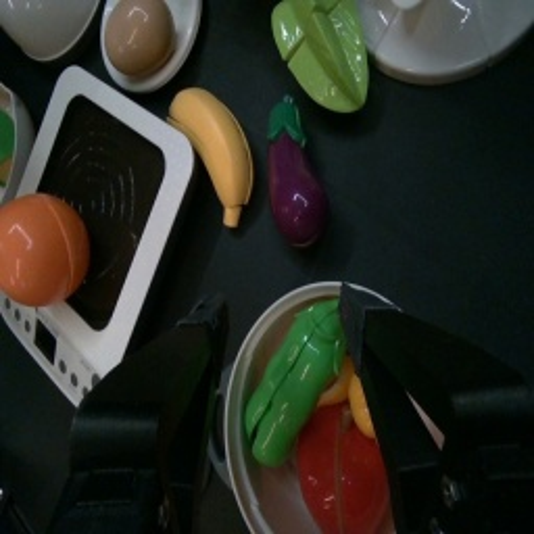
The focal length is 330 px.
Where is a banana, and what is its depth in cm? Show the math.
Position in the image: (209, 147)
Edge pixels: (202, 162), (245, 139)
Apparent size = √((245 − 202)² + (162 − 139)²) = 49 px
Physical size ≈ 3.4 cm
Depth = focal length × physical size / apparent size = 330 × 3.4 / 49 = 22.9 cm
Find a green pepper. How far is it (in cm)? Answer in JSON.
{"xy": [324, 46], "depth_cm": 21.0}
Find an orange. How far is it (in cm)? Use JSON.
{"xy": [38, 247], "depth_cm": 21.3}
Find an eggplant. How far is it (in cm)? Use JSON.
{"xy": [293, 192], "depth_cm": 20.5}
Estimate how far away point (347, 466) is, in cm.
19.0
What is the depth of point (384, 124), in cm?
22.4
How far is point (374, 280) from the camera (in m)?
0.218
